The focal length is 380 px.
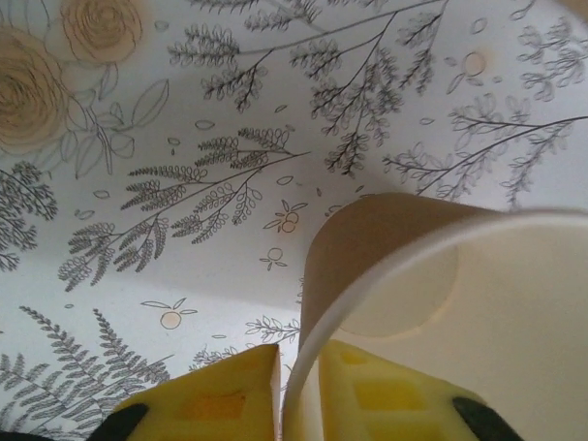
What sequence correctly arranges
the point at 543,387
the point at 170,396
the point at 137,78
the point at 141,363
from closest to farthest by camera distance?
the point at 170,396 < the point at 543,387 < the point at 137,78 < the point at 141,363

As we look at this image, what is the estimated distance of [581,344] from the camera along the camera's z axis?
0.10 metres

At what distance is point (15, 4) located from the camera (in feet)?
0.42

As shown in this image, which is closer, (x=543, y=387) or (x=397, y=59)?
(x=543, y=387)

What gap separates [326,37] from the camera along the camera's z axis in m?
0.14

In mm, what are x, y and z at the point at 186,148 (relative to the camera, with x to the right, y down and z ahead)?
(-41, -27, 144)

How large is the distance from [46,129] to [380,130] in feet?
0.41

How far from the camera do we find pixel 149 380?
6.45 inches

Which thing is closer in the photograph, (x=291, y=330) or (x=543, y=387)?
(x=543, y=387)

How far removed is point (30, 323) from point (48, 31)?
113 millimetres

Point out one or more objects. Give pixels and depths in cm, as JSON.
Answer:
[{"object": "paper cup", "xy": [435, 309], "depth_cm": 15.9}]

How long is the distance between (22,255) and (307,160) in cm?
11.8

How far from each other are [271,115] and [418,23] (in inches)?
2.59

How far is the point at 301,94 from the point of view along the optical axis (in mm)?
144

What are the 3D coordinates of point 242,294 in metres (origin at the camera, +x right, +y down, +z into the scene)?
(-0.022, 0.031, 0.159)

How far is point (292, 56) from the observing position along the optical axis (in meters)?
0.14

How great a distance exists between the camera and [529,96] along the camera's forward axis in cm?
15.2

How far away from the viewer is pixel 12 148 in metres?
0.14
